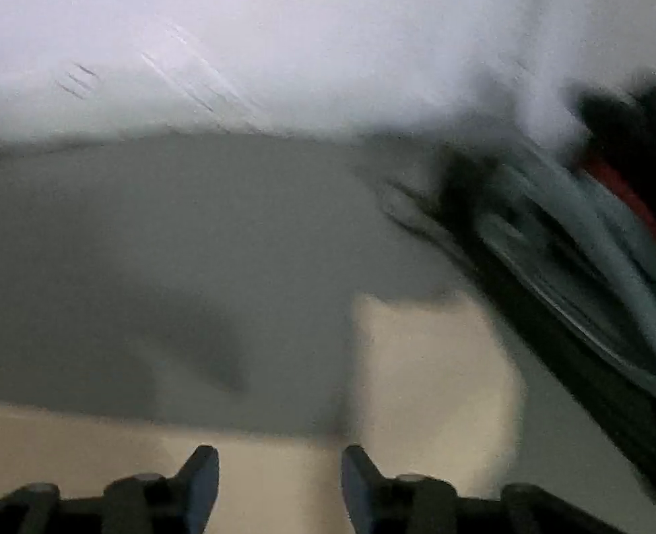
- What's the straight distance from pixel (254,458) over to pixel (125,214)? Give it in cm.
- 20.2 centimetres.
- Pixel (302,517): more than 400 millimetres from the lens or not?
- No.
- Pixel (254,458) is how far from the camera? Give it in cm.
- 21.8 centimetres.
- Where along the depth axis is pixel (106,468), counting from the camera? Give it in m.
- 0.198 metres.
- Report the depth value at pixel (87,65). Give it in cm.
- 37.8 centimetres.
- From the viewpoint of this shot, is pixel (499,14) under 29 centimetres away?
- No.
